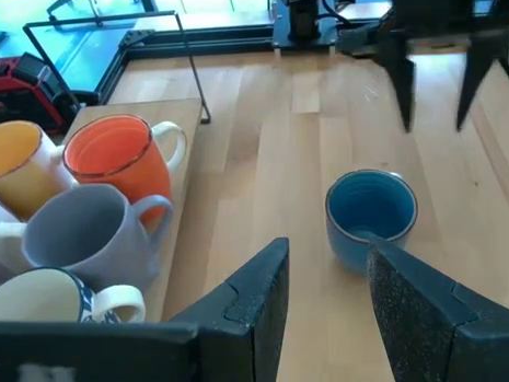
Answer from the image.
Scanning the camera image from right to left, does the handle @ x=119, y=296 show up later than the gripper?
Yes.

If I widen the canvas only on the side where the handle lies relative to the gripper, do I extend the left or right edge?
Left.

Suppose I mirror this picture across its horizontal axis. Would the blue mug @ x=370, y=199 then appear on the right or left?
Right.

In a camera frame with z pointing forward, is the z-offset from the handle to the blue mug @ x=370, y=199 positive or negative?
Positive.

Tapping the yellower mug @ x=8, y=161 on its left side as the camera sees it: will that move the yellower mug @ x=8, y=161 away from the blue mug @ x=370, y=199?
No.

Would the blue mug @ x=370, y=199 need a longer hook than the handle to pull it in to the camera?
Yes.

